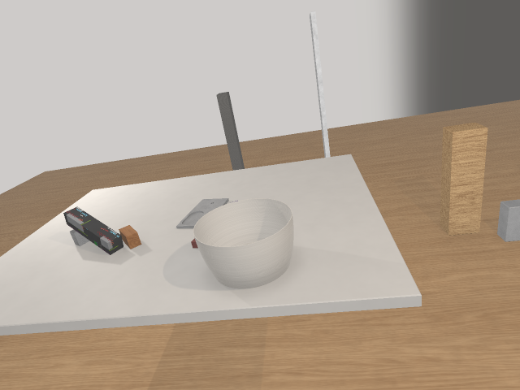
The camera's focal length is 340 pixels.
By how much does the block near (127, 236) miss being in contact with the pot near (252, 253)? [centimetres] 28.1 centimeters
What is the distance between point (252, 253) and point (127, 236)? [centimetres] 48.4 centimeters
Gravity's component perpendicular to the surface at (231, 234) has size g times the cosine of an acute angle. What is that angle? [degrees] 77°
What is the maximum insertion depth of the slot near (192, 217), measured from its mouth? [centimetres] 0.6 centimeters
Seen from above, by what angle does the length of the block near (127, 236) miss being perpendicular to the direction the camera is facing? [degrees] 53°
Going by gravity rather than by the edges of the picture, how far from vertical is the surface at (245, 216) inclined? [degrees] 7°
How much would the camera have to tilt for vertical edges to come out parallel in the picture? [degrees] 23°
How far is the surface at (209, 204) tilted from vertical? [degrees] 90°
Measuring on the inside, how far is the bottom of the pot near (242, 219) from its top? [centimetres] 11.9 centimeters
